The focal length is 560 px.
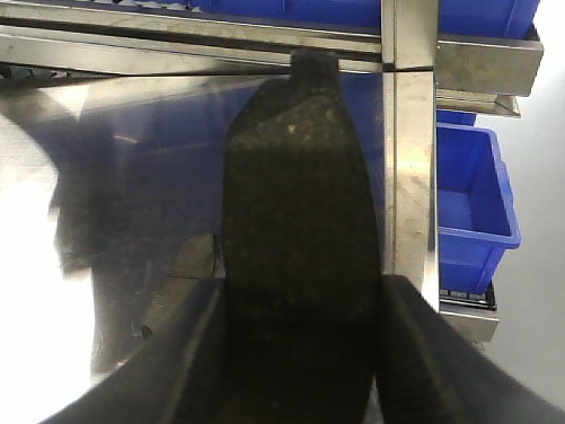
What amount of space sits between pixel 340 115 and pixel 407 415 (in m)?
0.055

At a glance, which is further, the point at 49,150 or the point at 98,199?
the point at 49,150

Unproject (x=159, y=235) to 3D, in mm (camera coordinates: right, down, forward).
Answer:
(-106, 20, 485)

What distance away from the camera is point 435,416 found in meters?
0.079

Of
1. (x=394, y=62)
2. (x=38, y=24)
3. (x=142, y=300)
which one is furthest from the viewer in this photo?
(x=38, y=24)

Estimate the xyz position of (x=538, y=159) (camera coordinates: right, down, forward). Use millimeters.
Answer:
(935, -192, 2002)

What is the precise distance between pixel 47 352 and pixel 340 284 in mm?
360

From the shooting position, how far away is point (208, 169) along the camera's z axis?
21.61 inches

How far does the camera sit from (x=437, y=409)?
0.078 m

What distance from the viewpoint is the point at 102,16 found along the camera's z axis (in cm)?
72.4

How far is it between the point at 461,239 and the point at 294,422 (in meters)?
1.104

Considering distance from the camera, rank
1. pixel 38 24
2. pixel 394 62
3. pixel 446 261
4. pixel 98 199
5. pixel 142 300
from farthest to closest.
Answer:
pixel 446 261
pixel 38 24
pixel 394 62
pixel 98 199
pixel 142 300

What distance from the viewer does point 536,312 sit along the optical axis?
1.458 metres

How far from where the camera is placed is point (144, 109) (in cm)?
65.2

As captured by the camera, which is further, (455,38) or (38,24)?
(38,24)

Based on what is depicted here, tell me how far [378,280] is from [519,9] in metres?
0.685

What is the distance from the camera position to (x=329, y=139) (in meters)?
0.105

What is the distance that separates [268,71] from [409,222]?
1.043 feet

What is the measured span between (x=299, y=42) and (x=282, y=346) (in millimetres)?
640

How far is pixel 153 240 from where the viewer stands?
48.2 cm

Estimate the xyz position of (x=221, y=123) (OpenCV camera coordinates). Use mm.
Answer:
(-67, -97, 608)

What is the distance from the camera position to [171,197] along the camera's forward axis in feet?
1.715

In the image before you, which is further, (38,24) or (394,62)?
(38,24)
